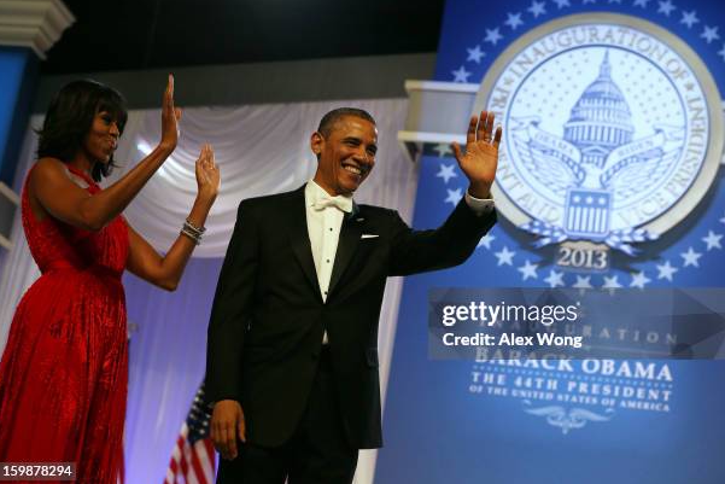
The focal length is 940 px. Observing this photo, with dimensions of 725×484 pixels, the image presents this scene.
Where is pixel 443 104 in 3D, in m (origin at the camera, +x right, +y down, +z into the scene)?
(0.44, -0.75, 5.17)

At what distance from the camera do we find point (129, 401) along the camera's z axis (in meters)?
7.16

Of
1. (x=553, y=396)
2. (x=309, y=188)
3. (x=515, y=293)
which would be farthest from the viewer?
(x=553, y=396)

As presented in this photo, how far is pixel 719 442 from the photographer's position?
422 cm

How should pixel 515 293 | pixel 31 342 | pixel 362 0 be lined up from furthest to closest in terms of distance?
1. pixel 362 0
2. pixel 515 293
3. pixel 31 342

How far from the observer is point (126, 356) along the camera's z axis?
226 cm

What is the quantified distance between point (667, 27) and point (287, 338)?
11.6 ft

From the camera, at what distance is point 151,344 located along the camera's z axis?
7.15 metres

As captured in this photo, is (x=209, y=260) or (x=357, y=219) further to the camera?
(x=209, y=260)

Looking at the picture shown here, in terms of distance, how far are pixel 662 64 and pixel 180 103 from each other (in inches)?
148

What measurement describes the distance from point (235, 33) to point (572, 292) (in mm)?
3522

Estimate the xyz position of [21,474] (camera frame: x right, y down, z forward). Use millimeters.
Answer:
(-727, 496, 2008)

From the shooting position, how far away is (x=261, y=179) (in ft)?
20.9

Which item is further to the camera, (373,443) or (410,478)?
(410,478)

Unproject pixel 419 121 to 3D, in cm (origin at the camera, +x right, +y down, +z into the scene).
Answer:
(31, -67, 520)

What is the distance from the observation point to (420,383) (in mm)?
4766

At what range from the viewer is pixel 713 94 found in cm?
470

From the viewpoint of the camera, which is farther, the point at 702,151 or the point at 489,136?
the point at 702,151

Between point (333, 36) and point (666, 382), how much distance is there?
11.5 ft

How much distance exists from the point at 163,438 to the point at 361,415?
196 inches

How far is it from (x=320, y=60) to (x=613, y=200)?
2895mm

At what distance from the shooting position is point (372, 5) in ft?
21.0

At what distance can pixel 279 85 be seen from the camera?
691 centimetres
